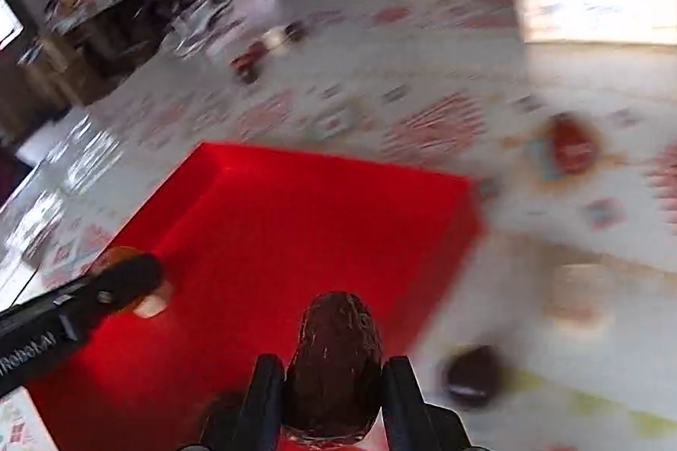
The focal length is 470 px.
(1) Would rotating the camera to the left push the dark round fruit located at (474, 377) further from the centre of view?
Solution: yes
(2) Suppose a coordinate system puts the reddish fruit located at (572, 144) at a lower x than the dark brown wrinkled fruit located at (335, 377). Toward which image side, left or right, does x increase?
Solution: left
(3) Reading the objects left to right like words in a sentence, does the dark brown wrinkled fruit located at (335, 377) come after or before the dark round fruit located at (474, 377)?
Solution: before
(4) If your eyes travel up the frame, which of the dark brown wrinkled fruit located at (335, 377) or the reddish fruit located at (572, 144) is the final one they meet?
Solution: the reddish fruit
